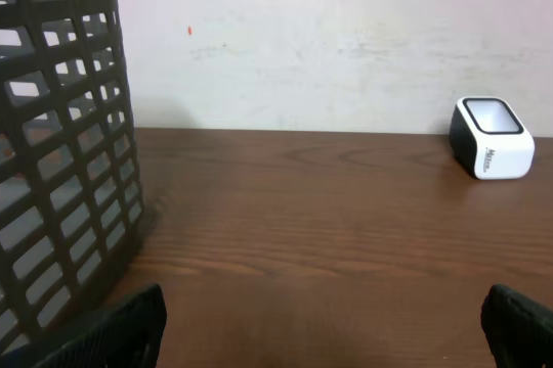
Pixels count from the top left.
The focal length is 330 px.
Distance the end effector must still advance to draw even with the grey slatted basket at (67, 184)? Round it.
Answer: 5 in.
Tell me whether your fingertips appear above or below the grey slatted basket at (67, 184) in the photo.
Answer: Below.
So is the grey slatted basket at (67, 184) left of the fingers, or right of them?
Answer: Left.
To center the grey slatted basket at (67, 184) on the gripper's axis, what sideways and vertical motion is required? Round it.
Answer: 7 in left, 1 in down.
